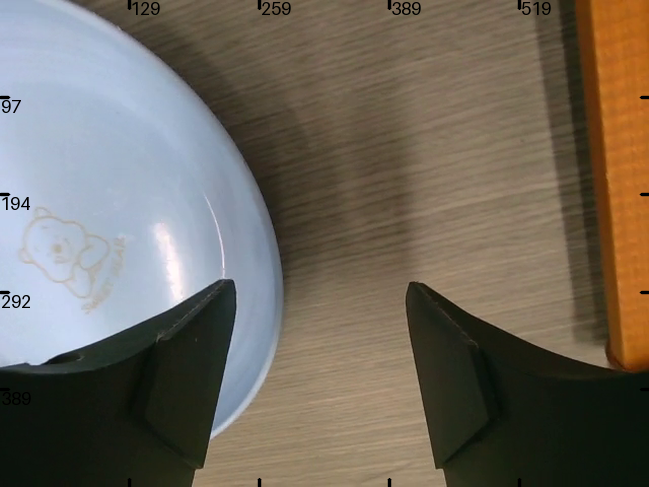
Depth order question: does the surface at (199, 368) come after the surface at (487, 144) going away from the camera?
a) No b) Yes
a
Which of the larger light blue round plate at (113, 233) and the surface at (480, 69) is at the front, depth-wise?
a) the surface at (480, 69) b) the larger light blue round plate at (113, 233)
a
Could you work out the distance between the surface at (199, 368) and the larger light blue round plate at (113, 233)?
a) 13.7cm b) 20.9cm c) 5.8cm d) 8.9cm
d
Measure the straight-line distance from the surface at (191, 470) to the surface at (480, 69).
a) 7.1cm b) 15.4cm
b
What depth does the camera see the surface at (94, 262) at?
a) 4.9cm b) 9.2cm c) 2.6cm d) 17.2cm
d
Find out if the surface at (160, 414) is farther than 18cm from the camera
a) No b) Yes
a
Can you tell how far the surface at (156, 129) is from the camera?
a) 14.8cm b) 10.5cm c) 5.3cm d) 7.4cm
a
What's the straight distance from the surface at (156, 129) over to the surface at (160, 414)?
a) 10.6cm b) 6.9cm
a
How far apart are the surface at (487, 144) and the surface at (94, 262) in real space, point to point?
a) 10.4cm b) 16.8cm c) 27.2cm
b
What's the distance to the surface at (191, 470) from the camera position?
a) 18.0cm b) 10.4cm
b
